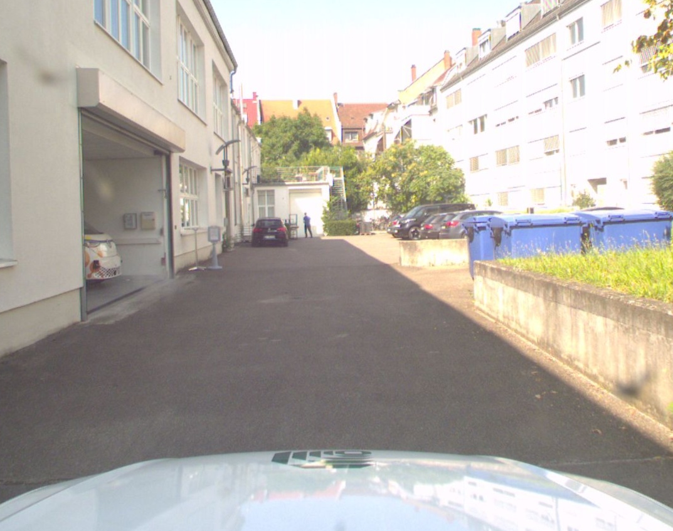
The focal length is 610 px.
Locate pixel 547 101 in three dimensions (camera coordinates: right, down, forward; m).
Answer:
(14.15, -11.02, 41.16)

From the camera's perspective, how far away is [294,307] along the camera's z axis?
10486mm

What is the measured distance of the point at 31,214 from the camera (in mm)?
7287

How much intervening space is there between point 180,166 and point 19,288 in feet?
32.0

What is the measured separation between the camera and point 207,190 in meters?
21.0

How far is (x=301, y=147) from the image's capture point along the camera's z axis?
247 feet

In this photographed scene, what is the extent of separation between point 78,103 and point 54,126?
3.42 ft

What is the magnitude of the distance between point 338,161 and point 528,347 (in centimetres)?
5109

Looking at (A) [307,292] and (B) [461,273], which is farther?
(B) [461,273]

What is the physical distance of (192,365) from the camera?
21.4 ft

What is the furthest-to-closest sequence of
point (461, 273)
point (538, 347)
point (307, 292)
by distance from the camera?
point (461, 273), point (307, 292), point (538, 347)

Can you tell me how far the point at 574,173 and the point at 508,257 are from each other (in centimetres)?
2985

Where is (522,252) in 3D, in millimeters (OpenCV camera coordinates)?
(2675, -198, 9028)

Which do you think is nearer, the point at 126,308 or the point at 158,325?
the point at 158,325

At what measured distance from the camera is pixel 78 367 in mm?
6595

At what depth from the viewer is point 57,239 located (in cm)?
807

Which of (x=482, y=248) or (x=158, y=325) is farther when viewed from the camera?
(x=482, y=248)

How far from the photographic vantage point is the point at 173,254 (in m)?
15.4

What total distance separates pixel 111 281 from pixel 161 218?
8.39 ft

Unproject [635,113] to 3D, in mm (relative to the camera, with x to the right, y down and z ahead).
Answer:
(14414, -7333, 29674)

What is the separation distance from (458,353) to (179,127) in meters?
12.0

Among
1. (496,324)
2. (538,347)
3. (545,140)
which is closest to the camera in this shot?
(538,347)

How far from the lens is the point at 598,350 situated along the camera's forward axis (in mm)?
5349
